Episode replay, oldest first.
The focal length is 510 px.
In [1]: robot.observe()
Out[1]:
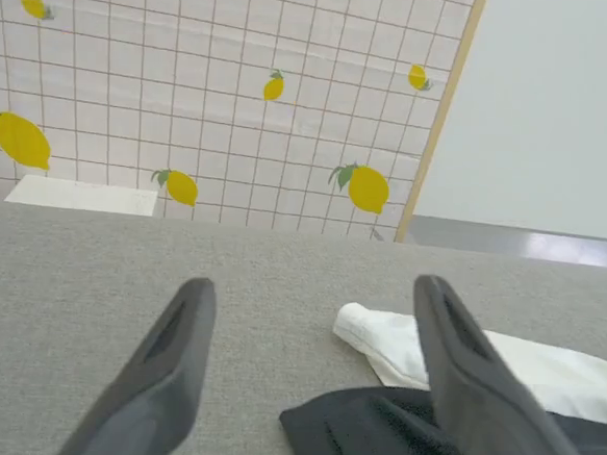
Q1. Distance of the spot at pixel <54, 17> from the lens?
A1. 74.4 cm.

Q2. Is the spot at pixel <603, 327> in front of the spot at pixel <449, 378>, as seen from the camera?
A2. No.

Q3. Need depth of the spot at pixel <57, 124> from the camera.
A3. 81.9 cm.

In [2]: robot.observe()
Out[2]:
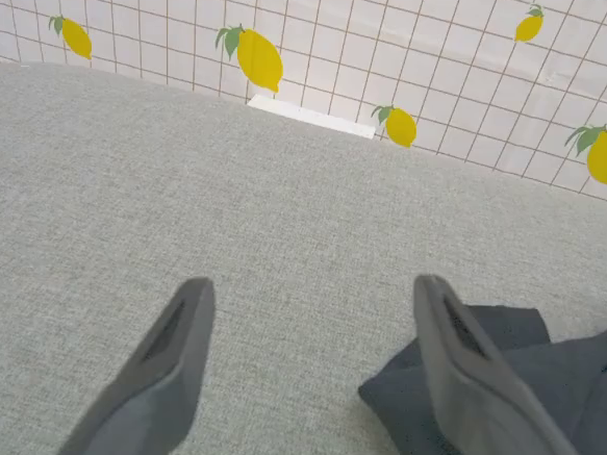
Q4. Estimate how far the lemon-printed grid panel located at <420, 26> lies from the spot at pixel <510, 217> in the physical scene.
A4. 55.9 cm.

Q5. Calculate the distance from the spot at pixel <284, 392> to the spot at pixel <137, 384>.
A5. 10.6 cm.

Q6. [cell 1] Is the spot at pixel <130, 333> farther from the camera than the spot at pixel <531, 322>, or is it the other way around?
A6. The spot at pixel <531, 322>.

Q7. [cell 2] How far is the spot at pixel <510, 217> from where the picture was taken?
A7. 30.7 cm.

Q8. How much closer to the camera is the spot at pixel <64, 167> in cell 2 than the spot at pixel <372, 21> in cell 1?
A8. 54.3 cm.

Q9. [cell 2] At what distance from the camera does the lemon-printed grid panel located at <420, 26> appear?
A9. 77.9 cm.

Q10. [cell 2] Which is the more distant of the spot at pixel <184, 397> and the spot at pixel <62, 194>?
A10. The spot at pixel <62, 194>.

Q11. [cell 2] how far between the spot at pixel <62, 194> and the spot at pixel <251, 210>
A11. 9.4 cm.

